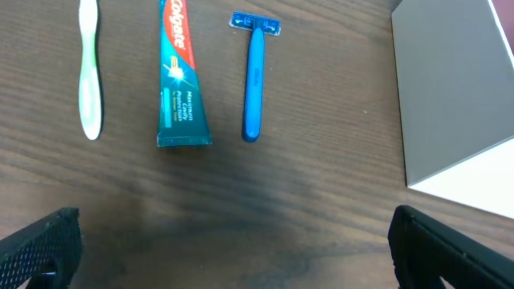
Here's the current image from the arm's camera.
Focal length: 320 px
Q: Robot, how far are your fingertips from the blue razor? (Unit: centimetres) Digits only.
A: 20.3
Q: Estimate the distance from the fingertips to the toothpaste tube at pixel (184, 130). (Unit: centimetres) Digits only.
A: 11.4
